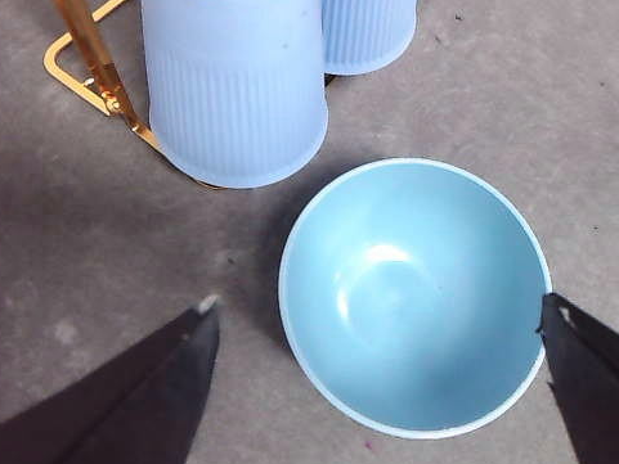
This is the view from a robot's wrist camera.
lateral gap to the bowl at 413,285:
1.6 cm to the right
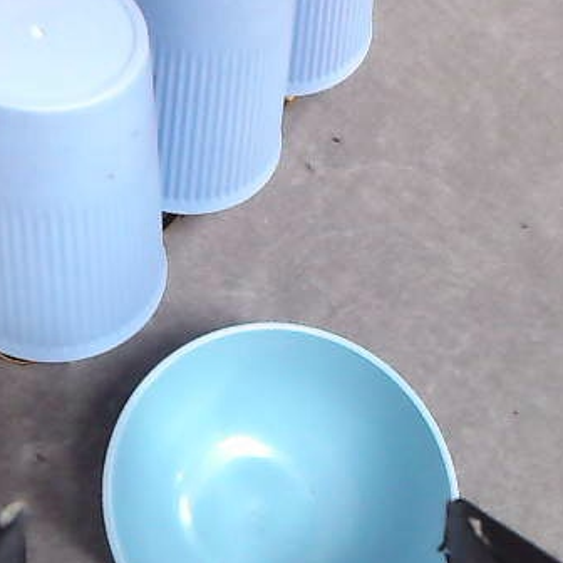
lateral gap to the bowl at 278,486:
1.6 cm to the right
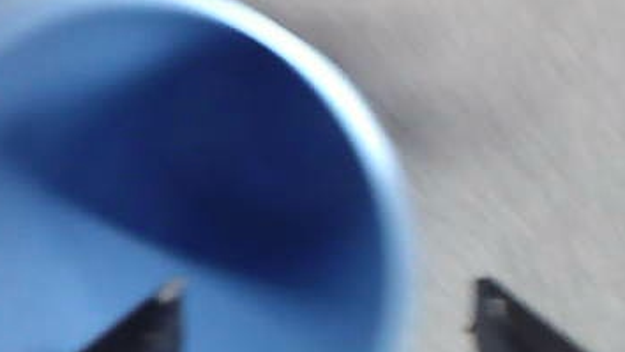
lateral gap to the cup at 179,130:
4.3 cm to the left
